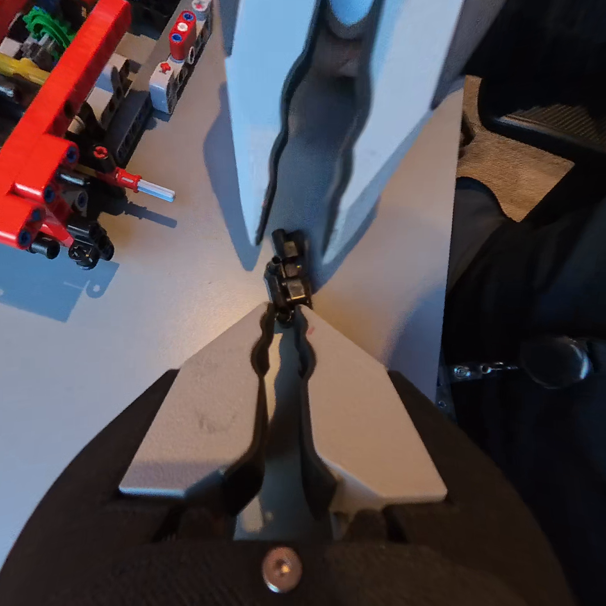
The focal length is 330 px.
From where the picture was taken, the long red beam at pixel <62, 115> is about 113 millimetres away.
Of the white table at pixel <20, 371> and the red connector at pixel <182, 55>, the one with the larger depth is the red connector.
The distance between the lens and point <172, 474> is 62 millimetres.
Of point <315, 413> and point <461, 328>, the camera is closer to point <315, 413>.
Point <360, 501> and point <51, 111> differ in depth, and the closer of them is point <360, 501>.
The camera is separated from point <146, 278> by 146 millimetres.
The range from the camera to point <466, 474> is 66 millimetres.
